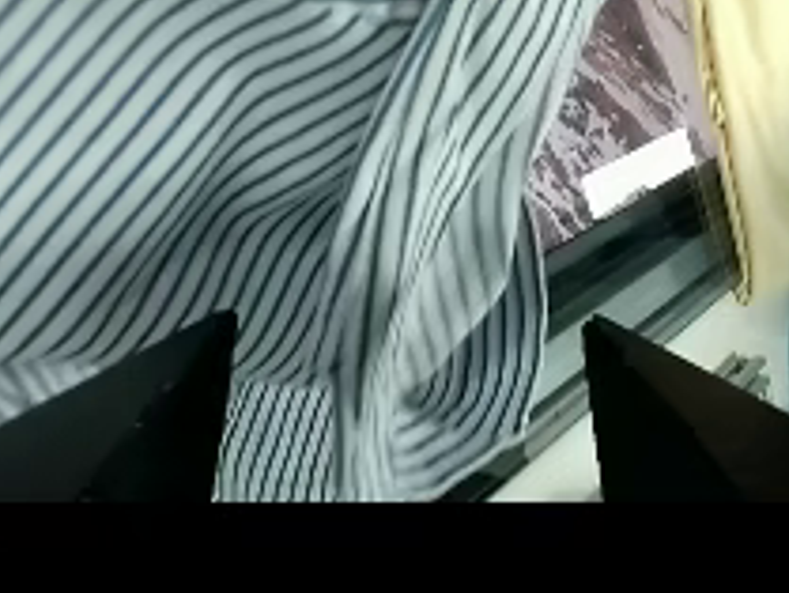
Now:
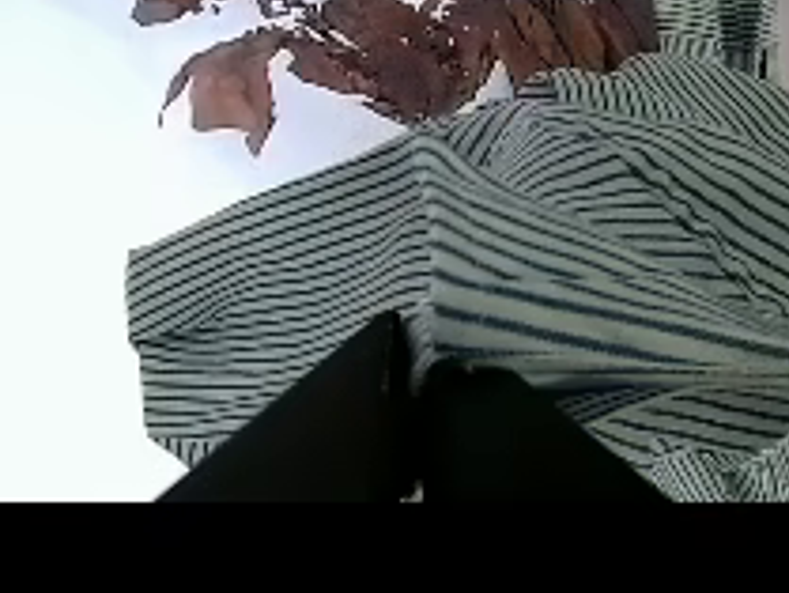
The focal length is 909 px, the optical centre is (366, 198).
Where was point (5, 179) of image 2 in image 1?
out of view
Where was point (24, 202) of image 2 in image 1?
out of view
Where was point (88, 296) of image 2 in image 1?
out of view
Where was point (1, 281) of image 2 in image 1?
out of view
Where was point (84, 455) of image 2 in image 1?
out of view
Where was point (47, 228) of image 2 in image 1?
out of view
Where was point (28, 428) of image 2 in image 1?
out of view
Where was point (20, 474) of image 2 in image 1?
out of view
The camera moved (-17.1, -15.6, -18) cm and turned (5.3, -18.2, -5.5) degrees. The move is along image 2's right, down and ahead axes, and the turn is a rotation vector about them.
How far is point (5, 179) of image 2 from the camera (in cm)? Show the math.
In image 1: out of view, so can't triangulate
Estimated depth ≈ 37.5 cm
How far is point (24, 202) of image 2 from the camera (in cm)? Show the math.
In image 1: out of view, so can't triangulate
Estimated depth ≈ 37.7 cm
